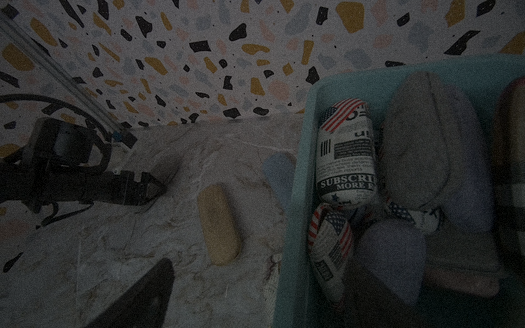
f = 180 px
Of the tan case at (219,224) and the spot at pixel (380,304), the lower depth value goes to the spot at pixel (380,304).
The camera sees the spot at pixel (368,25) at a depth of 35.6 centimeters.
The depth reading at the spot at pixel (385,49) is 37.7 centimeters.
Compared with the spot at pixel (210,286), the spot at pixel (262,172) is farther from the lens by 11.2 centimeters.
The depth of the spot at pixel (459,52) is 35.4 centimeters.
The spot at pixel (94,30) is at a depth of 48.4 centimeters.
